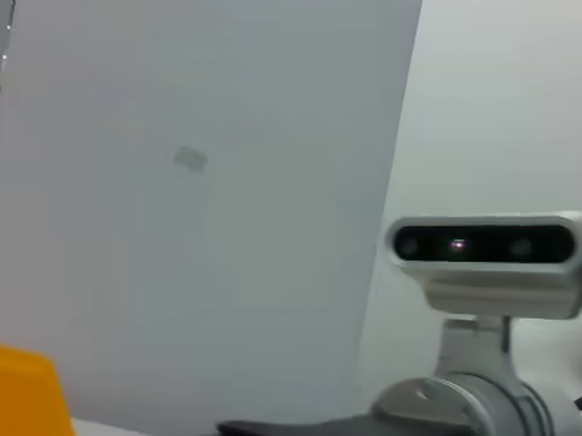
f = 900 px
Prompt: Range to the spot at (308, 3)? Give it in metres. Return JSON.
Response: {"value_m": 0.90}

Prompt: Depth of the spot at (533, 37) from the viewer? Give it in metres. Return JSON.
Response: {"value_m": 2.54}

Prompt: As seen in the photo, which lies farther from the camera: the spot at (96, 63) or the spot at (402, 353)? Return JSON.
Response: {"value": "spot at (402, 353)"}

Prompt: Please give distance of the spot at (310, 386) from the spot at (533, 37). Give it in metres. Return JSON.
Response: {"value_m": 1.87}

